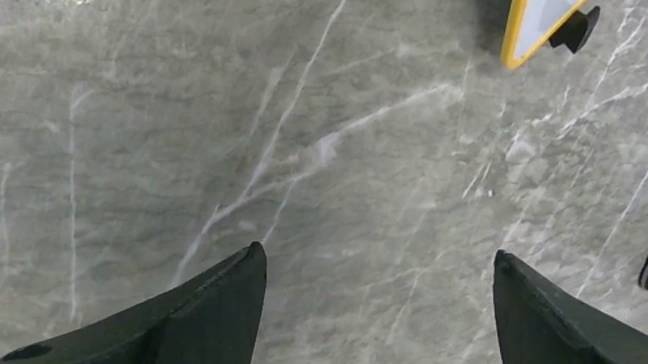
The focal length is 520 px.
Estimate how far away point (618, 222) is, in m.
0.422
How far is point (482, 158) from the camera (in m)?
0.327
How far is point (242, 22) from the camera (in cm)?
23.1
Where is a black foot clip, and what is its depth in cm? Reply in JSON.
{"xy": [575, 32], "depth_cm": 31.3}
